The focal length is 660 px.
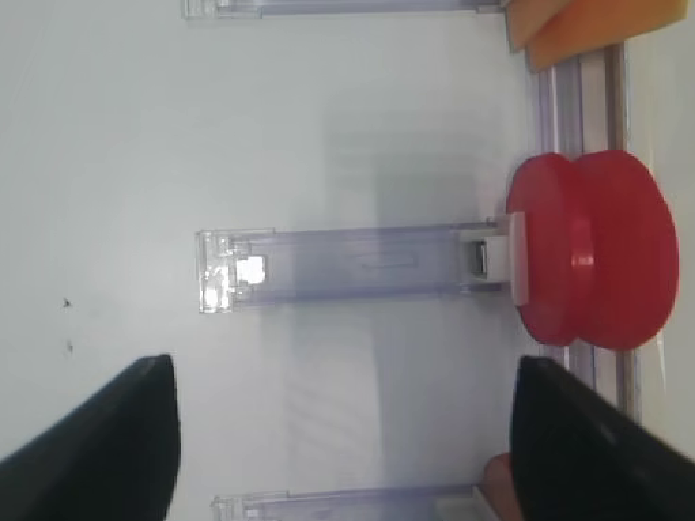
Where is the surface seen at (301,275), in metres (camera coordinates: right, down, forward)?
(-0.022, 0.007, 0.319)

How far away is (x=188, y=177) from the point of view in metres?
0.312

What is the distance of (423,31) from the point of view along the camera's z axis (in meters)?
0.317

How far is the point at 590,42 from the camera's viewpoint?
10.89 inches

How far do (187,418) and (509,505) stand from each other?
14.9cm

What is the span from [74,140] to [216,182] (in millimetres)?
68

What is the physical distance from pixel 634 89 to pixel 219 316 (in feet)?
0.751

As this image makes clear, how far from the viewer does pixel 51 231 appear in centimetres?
30.8

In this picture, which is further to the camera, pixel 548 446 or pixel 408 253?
pixel 408 253

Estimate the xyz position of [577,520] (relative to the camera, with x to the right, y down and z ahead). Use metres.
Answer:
(0.032, 0.036, 0.095)

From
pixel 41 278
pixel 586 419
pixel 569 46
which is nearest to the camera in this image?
pixel 586 419

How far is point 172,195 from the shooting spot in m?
0.312

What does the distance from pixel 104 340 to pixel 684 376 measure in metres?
0.282

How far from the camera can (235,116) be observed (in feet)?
1.025

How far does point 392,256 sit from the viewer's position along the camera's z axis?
0.322 meters

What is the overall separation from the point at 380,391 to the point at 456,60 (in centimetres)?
16.4

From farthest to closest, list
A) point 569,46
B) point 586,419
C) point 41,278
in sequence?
point 41,278, point 569,46, point 586,419

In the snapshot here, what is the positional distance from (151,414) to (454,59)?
0.260 meters

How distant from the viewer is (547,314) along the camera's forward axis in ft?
0.882

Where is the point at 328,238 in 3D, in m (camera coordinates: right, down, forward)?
(-0.009, -0.010, 0.319)

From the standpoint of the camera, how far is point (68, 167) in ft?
1.008

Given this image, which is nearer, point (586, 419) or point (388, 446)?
point (586, 419)
